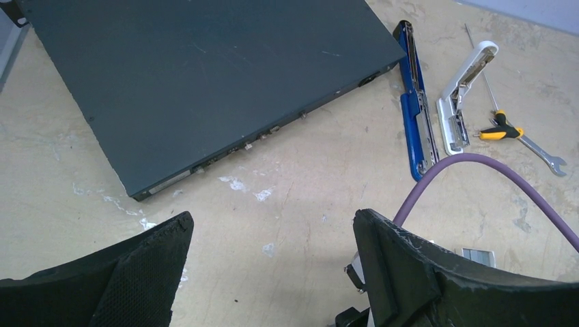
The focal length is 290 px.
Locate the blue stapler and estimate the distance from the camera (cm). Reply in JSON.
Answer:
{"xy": [417, 116], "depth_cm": 46.0}

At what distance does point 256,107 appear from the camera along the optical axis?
371 mm

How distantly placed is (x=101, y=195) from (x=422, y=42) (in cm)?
57.0

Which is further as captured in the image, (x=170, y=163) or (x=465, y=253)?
(x=465, y=253)

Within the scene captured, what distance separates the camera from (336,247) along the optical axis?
38.7 cm

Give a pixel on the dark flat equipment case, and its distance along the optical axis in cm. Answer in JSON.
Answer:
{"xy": [205, 75], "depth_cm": 36.8}

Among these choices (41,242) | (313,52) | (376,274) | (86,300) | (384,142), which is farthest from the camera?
(384,142)

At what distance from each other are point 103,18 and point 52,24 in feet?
0.176

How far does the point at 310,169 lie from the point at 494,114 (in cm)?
37.6

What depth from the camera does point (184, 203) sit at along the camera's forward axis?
0.358 metres

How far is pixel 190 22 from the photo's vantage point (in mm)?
385

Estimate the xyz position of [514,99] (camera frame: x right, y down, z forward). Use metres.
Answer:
(0.422, -0.128, 0.555)

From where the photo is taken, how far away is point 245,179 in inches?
15.15

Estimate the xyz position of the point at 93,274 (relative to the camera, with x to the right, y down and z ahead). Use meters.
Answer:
(-0.050, 0.027, 0.072)

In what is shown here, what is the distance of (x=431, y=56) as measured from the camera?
53.5 centimetres

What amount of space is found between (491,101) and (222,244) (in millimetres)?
535

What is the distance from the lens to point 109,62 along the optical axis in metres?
0.344

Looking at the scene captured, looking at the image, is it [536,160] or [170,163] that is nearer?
[170,163]

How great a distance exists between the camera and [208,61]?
0.375 metres
